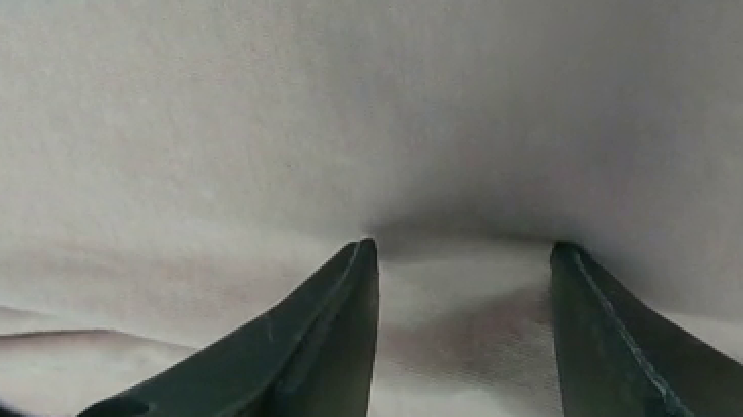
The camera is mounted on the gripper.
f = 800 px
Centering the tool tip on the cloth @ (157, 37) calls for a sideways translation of 51 millimeters to the left.
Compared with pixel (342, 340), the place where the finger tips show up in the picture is higher.
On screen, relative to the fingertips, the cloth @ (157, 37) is higher.
